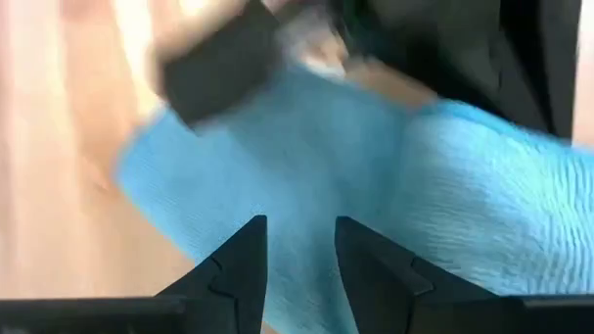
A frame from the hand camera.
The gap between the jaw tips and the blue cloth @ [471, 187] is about 5.0cm.
